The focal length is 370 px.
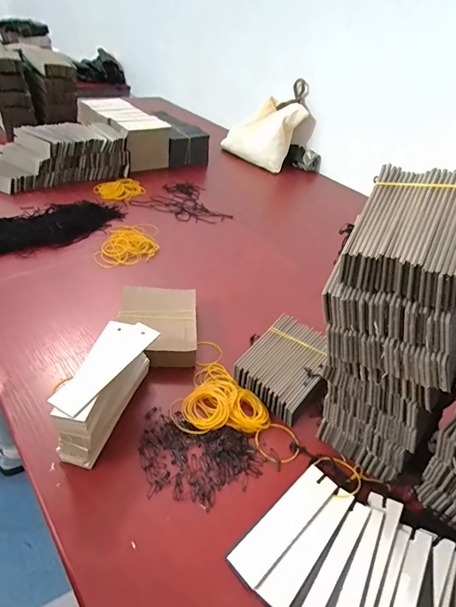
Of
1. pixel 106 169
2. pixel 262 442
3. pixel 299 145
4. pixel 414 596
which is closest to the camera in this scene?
pixel 414 596

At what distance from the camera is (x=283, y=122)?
1.012 metres

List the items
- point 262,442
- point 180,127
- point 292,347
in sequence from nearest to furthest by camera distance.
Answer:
point 262,442, point 292,347, point 180,127

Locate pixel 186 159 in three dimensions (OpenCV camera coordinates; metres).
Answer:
(-0.110, -0.386, 0.985)

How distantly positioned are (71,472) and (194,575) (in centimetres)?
15.1

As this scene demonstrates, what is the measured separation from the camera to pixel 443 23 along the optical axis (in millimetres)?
937

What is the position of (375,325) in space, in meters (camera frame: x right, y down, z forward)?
(0.112, 0.016, 0.280)

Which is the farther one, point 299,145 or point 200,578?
point 299,145

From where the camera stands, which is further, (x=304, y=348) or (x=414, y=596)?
(x=304, y=348)

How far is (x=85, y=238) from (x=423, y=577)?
66.2 cm

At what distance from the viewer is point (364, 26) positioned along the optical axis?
3.260 feet

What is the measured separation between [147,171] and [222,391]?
2.201ft

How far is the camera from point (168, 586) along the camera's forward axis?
0.995ft

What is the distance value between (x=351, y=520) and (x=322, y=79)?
110.4cm

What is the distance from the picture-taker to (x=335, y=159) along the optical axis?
1.121 meters

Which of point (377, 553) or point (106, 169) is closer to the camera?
point (377, 553)

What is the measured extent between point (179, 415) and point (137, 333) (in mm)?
109

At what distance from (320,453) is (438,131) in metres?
1.002

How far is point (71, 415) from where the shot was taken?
0.324 meters

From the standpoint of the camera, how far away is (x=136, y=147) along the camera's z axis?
86.3 centimetres

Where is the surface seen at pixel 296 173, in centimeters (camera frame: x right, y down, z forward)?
(21.1, -40.1, 113.5)

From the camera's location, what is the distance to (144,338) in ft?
1.307

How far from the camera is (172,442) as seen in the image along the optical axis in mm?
401
